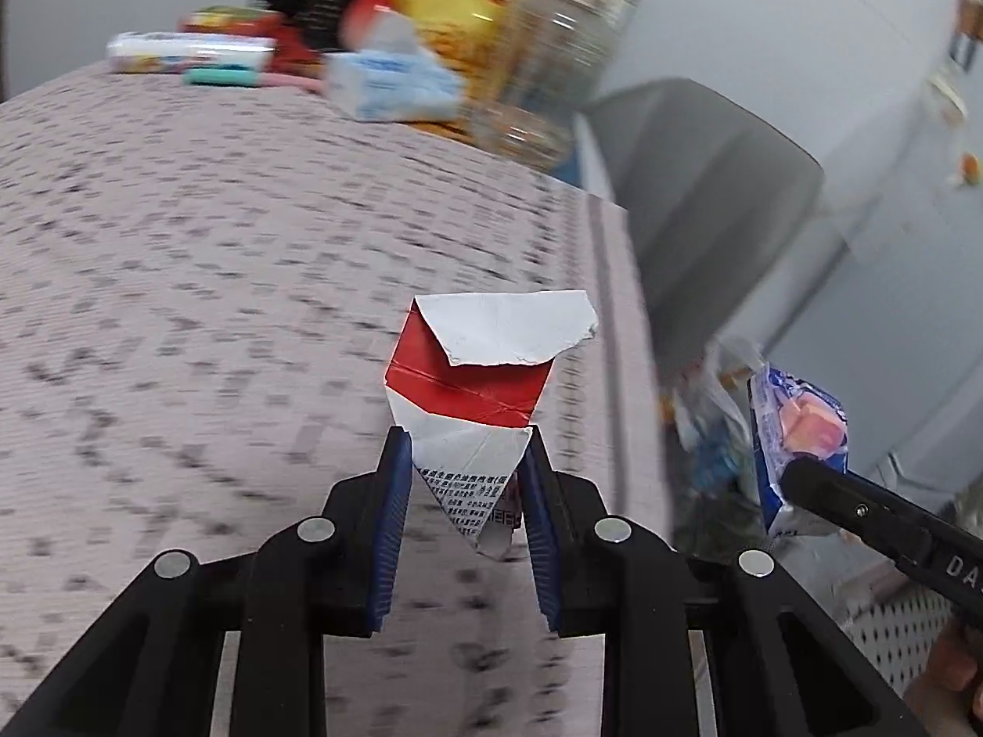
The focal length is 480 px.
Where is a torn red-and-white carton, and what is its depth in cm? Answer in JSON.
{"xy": [471, 360], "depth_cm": 13.2}
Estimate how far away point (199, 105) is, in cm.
38.5
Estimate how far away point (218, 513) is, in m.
0.155
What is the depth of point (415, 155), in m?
0.424
